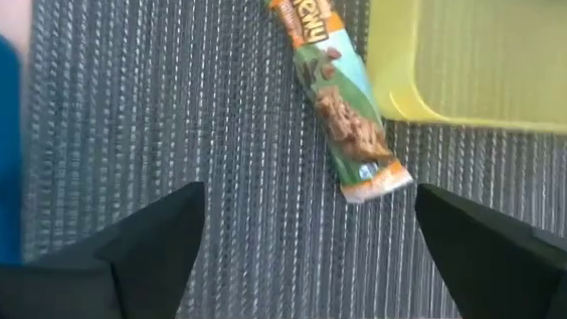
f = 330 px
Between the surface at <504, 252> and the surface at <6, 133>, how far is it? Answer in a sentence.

I get 8.2 inches.

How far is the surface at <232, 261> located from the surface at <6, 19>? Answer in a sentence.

It's about 7.0 inches.

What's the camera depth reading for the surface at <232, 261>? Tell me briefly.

Maybe 7.2 inches.

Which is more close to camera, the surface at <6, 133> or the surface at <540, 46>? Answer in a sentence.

The surface at <6, 133> is in front.

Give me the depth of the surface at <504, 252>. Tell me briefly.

Looks like 2.8 inches.

